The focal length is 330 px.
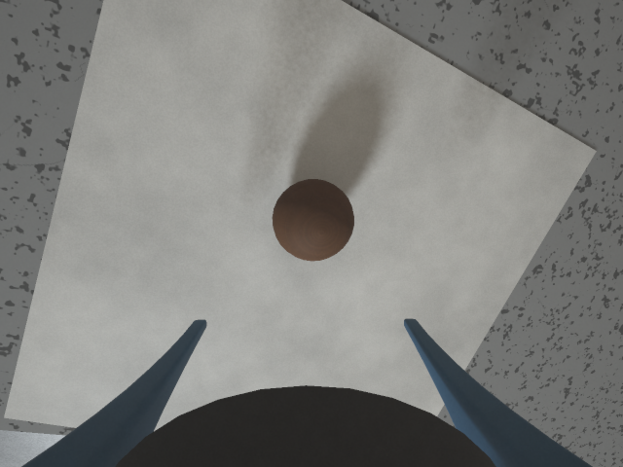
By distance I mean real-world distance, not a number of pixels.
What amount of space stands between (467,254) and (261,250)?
5.07 inches

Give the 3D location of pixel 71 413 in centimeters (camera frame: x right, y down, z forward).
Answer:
(-13.9, 10.4, 19.2)

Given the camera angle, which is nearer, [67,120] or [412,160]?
[67,120]

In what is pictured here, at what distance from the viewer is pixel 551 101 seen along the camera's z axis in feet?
0.62

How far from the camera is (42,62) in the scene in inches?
5.53

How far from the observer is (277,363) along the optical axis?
0.21 meters

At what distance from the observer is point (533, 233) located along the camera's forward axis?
0.699ft

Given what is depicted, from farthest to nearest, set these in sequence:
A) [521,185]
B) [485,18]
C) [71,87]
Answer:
1. [521,185]
2. [485,18]
3. [71,87]

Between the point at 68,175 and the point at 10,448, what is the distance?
1163mm

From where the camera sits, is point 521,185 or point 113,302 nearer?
point 113,302

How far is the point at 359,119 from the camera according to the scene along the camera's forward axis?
0.561ft

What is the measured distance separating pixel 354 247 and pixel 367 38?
0.11 meters

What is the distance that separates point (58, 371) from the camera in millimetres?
182

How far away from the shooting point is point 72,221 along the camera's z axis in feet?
0.53

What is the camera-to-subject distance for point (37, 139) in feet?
0.49

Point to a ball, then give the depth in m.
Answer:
(312, 220), 0.142 m

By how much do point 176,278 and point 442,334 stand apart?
17.4 cm

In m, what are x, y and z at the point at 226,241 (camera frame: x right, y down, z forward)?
(-0.046, 0.004, 0.178)
